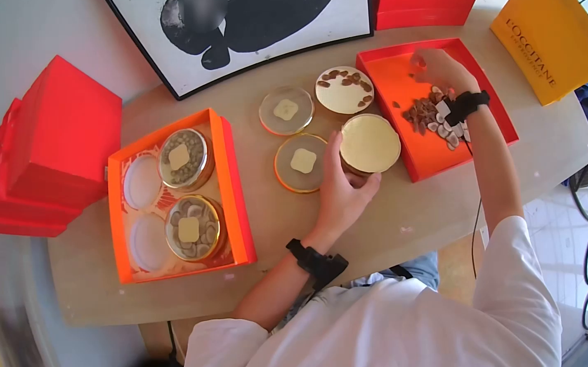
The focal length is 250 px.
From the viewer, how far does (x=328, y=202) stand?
0.403m

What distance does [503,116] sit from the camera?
40.1 centimetres

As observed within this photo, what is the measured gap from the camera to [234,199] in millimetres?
435

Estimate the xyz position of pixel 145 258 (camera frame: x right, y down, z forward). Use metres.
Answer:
(-0.304, 0.147, 0.434)

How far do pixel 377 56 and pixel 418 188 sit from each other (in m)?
0.290

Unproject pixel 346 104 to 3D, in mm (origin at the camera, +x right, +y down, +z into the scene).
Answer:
(98, -149, 454)

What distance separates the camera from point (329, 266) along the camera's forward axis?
400 millimetres

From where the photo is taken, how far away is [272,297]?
0.375m

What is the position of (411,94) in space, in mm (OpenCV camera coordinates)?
(244, -192, 470)

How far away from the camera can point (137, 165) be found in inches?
19.03

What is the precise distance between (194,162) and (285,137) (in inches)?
7.14

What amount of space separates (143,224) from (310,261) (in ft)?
1.115

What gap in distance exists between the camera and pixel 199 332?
1.093 ft

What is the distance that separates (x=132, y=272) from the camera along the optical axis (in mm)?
427

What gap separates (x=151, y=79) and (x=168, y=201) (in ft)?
1.262

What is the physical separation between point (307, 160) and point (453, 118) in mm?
275

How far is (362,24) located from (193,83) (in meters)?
0.408

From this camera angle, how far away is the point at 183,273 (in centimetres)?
41.9
